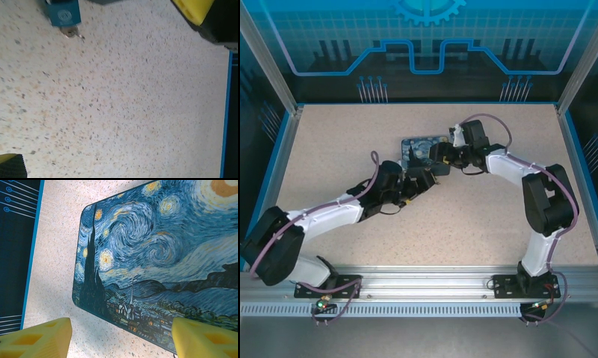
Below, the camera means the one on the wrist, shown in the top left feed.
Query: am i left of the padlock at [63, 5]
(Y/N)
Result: N
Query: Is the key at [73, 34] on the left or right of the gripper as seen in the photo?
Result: Left
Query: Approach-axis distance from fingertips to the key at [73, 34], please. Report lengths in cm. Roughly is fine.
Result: 14 centimeters
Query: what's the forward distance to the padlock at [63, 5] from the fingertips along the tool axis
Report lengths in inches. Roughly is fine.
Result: 4 inches
